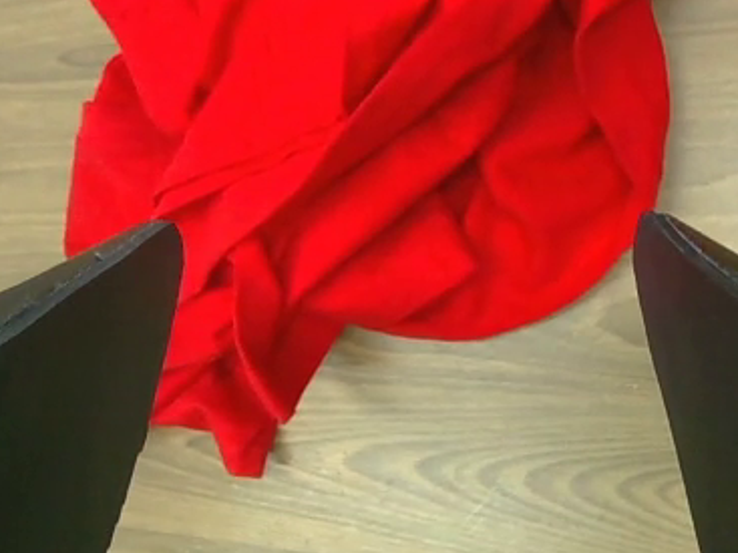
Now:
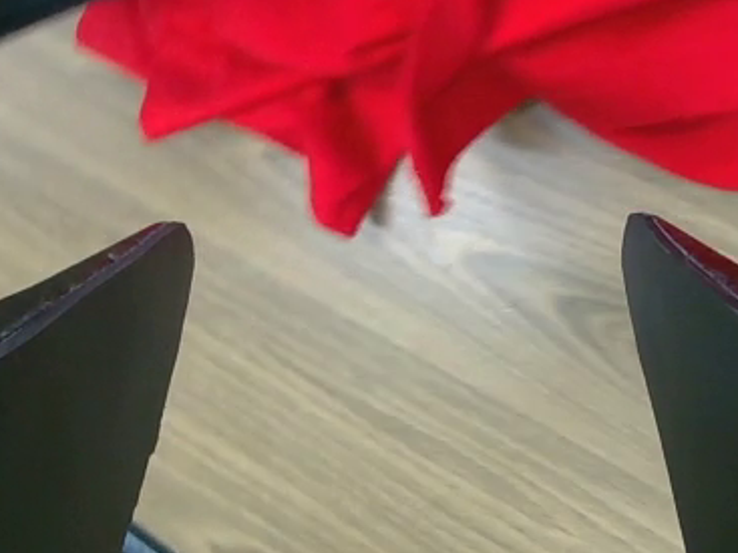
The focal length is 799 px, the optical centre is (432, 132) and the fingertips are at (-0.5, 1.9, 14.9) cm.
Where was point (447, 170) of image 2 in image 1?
[300, 397]
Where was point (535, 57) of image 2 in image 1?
[324, 296]
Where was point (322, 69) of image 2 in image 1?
[204, 357]
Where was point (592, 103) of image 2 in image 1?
[372, 313]
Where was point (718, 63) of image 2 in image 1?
[436, 256]
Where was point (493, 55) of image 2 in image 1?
[296, 305]
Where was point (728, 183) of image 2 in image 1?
[483, 332]
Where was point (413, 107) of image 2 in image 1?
[253, 354]
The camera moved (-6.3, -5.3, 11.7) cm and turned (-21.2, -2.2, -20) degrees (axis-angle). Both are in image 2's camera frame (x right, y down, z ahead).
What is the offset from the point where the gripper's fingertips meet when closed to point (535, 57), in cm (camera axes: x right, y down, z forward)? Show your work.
Match in image 1: (324, 296)
Lens distortion: small
Corrected for the turn = (324, 296) rotated by (21.2, 2.2, 20) degrees = (357, -39)
Disparity in x = 357 - 535 = -178 px
Pixels from centre = 357 - 432 = -75 px
Depth = (focal length * move right - pixels from centre * move ahead) / disparity = (799 * (-6.3) - (-75) * 11.7) / (-178) = (-5033.7 - (-877.5)) / (-178) = -4156.2 / (-178) = 23.3 cm
Right of the camera = (x - centre x) * depth / focal length = (535 - 432) * 23.3 / 799 = 3.0 cm
Down from the camera = (y - centre y) * depth / focal length = (57 - 132) * 23.3 / 799 = -2.2 cm
Offset = (right, down, depth) - fingertips = (3.0, -2.2, 23.3) - (-0.5, 1.9, 14.9) = (3.5, -4.1, 8.4) cm
Would the fingertips close on that exact spot? no
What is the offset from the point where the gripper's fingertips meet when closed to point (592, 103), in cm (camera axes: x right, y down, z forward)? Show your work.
Match in image 1: (372, 313)
Lens distortion: small
Corrected for the turn = (372, 313) rotated by (21.2, 2.2, 20) degrees = (397, -6)
Disparity in x = 397 - 592 = -195 px
Pixels from centre = 397 - 432 = -35 px
Depth = (focal length * move right - pixels from centre * move ahead) / disparity = (799 * (-6.3) - (-35) * 11.7) / (-195) = (-5033.7 - (-409.5)) / (-195) = -4624.2 / (-195) = 23.7 cm
Right of the camera = (x - centre x) * depth / focal length = (592 - 432) * 23.7 / 799 = 4.7 cm
Down from the camera = (y - centre y) * depth / focal length = (103 - 132) * 23.7 / 799 = -0.9 cm
Offset = (right, down, depth) - fingertips = (4.7, -0.9, 23.7) - (-0.5, 1.9, 14.9) = (5.2, -2.8, 8.8) cm
Would the fingertips close on that exact spot? no
